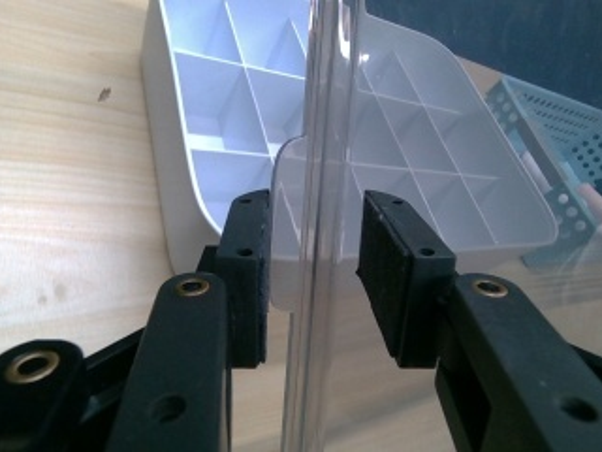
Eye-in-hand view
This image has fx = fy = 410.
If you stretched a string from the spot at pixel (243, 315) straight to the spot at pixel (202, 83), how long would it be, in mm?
243 mm.
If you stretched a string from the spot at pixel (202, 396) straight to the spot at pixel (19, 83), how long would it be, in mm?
288 mm.
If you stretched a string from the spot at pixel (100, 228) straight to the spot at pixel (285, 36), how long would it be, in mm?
229 mm.
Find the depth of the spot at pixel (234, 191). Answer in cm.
26.5 cm.
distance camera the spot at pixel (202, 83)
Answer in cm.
28.7 cm.
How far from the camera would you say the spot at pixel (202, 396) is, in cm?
5.1 cm.
